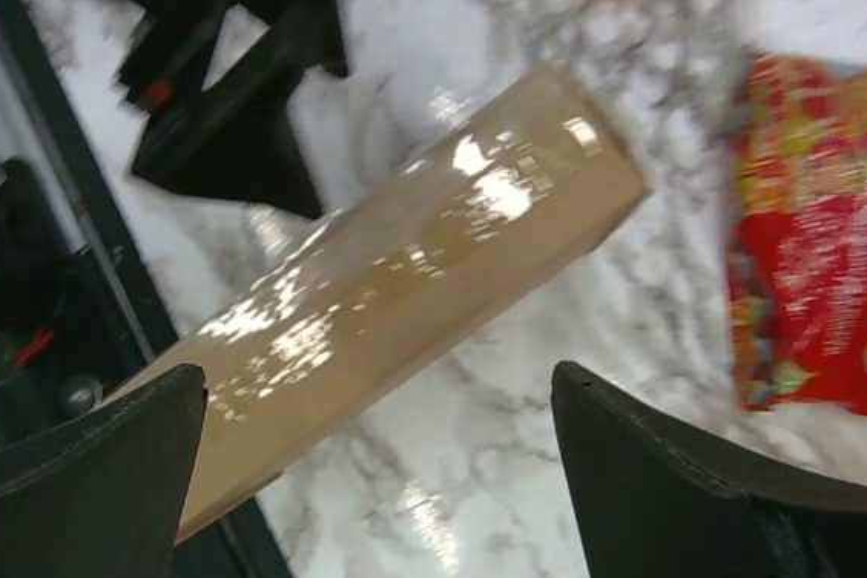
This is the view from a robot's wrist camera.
Q: Would moving right or moving left take the gripper away from the red printed snack bag at x=807, y=255?
A: Left
Q: Is a 20 centimetres forward movement of the gripper going to overshoot the box at x=536, y=178 with the fingertips? (Y/N)
A: Y
Q: Pretend the robot grabs the box at x=536, y=178 and brings it to the red printed snack bag at x=807, y=255. Does the gripper carry it left or right in the frame?
A: Right
